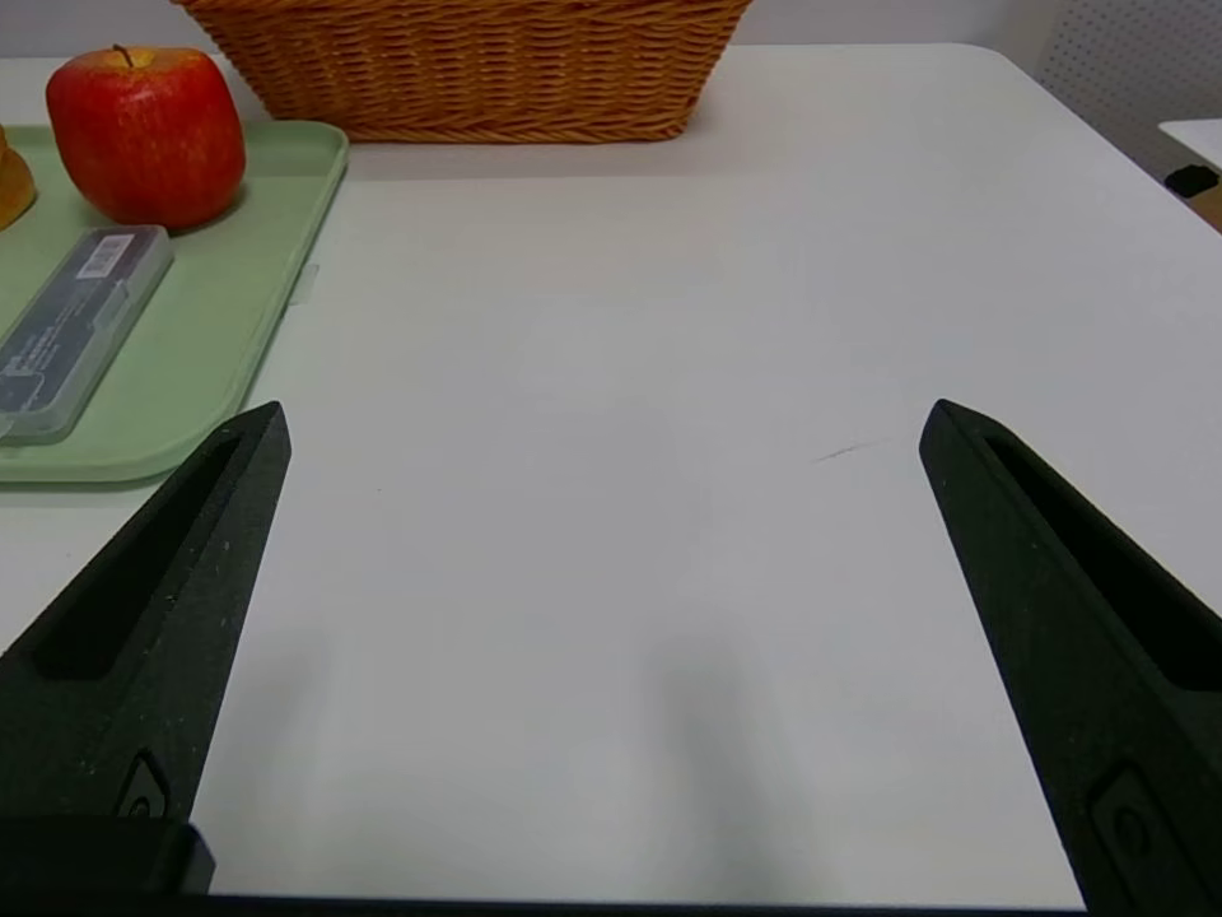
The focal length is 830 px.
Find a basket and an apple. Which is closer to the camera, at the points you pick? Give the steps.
Basket: at (425, 71), depth ≈ 41.3 cm
Apple: at (143, 110), depth ≈ 33.3 cm
Comparison: 33.3 < 41.3
Closer to the camera: apple
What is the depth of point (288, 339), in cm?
31.1
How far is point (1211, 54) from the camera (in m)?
1.071
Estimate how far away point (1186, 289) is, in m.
0.327
